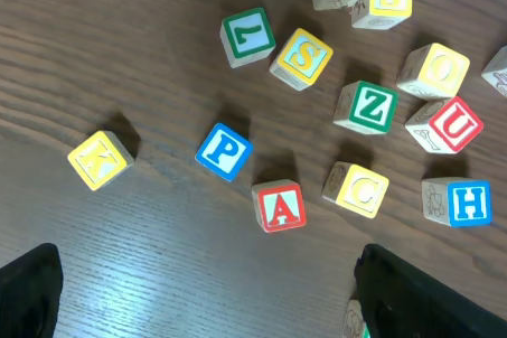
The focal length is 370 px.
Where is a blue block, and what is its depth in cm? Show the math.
Pixel: (468, 193)
Edge pixels: (468, 181), (471, 225)
Size in pixels = √((471 - 468)² + (225 - 181)²) = 44 px
Real size ≈ 3.0 cm
Distance = focal length × real size / size in pixels = 370 × 3.0 / 44 = 25.2 cm
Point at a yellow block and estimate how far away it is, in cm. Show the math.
Pixel: (362, 194)
Edge pixels: (354, 211), (370, 171)
Size in pixels = √((370 - 354)² + (211 - 171)²) = 43 px
Real size ≈ 2.9 cm
Distance = focal length × real size / size in pixels = 370 × 2.9 / 43 = 25.0 cm
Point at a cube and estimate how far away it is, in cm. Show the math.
Pixel: (307, 53)
Edge pixels: (283, 49), (320, 73)
Size in pixels = √((320 - 283)² + (73 - 49)²) = 44 px
Real size ≈ 3.0 cm
Distance = focal length × real size / size in pixels = 370 × 3.0 / 44 = 25.2 cm
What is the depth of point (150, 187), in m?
0.275
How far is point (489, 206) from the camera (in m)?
0.250
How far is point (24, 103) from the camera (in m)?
0.274
